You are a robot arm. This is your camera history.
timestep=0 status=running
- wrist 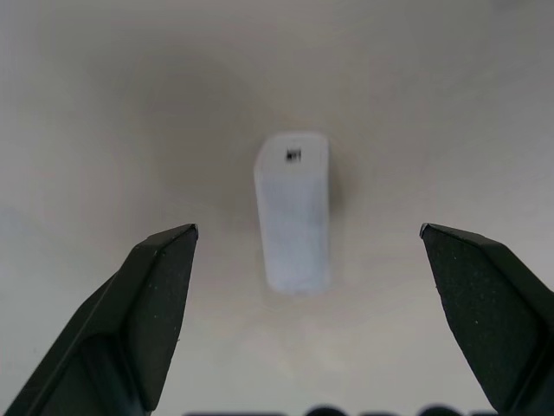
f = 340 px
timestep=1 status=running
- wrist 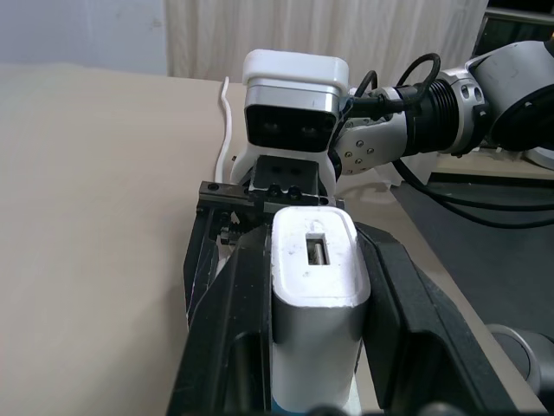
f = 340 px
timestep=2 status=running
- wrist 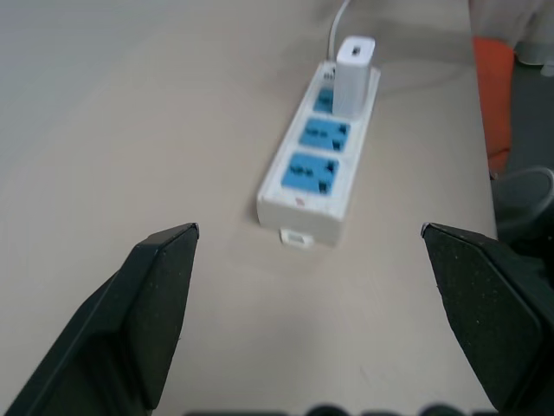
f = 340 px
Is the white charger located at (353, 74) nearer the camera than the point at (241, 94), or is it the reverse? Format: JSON {"result": "white charger located at (353, 74)"}
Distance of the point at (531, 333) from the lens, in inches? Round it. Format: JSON {"result_in": 2}
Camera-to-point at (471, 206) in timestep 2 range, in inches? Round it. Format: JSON {"result_in": 10}
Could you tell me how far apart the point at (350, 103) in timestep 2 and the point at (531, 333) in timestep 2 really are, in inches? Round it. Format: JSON {"result_in": 8}
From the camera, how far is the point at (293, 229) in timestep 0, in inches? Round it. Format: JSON {"result_in": 5}
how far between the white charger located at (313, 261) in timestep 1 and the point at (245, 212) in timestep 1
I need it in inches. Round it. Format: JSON {"result_in": 4}
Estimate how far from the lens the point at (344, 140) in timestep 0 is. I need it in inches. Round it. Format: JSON {"result_in": 5}
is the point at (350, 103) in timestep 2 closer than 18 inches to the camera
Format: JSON {"result": true}
